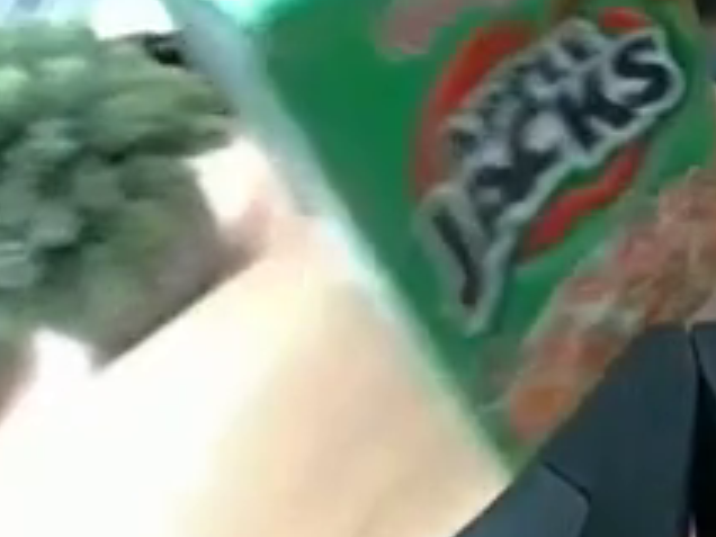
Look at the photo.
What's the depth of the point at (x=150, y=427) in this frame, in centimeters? 29.1 cm
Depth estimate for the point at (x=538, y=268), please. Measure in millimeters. 199 mm
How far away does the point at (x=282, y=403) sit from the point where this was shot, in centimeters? 27.8 cm
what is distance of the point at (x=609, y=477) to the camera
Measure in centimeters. 7.1 cm
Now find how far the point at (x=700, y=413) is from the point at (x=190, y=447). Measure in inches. 8.3 in
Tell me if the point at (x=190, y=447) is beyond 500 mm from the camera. nope
